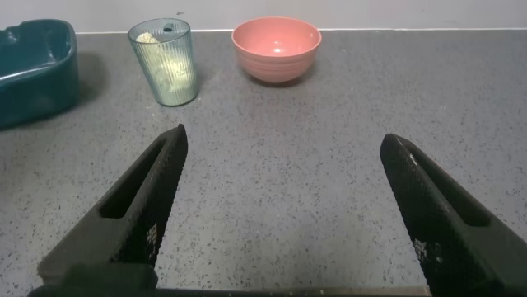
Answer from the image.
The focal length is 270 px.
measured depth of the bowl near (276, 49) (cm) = 51
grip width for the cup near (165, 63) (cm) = 8
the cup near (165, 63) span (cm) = 14
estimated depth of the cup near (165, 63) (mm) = 367
